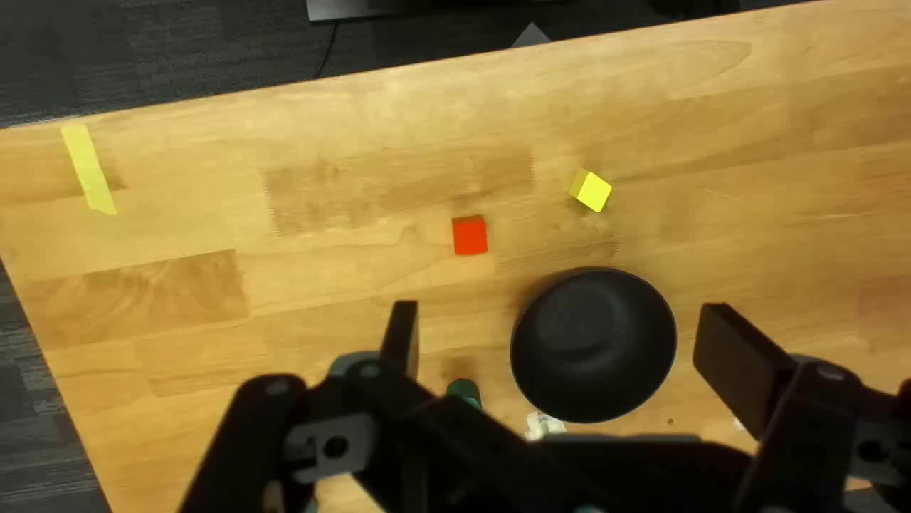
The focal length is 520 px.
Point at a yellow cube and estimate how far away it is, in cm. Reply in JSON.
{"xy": [589, 189], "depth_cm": 50.9}
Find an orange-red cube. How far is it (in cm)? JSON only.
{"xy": [470, 229], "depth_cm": 52.6}
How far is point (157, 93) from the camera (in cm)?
127.5
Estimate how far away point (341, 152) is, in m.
0.52
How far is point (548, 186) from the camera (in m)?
0.54
